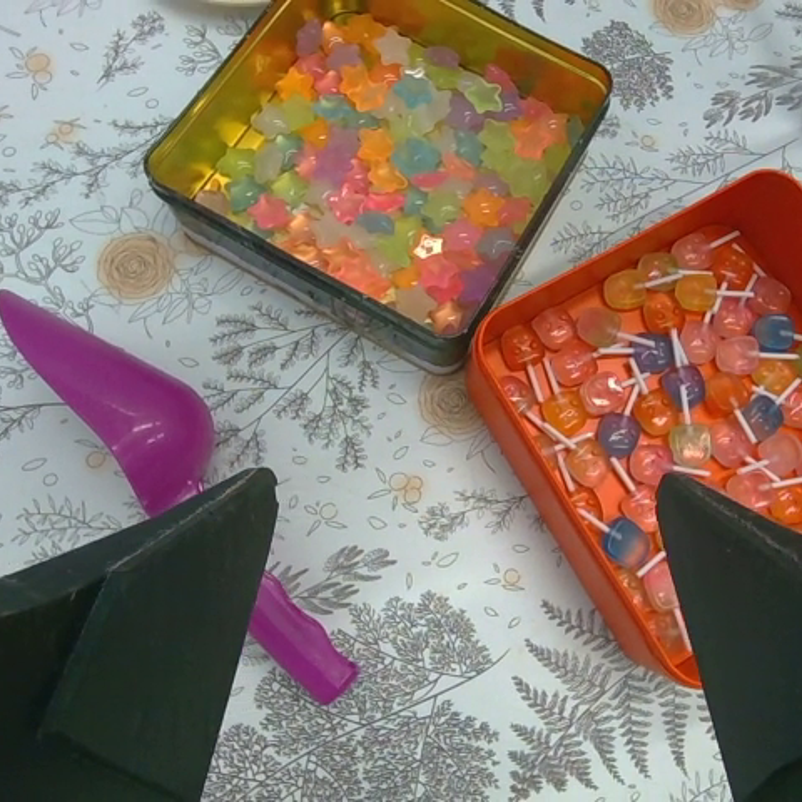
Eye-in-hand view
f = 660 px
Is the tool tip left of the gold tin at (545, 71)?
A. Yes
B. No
A.
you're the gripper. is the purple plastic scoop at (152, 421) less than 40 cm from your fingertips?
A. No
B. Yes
B.
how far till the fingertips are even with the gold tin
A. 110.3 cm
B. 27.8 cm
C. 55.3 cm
B.
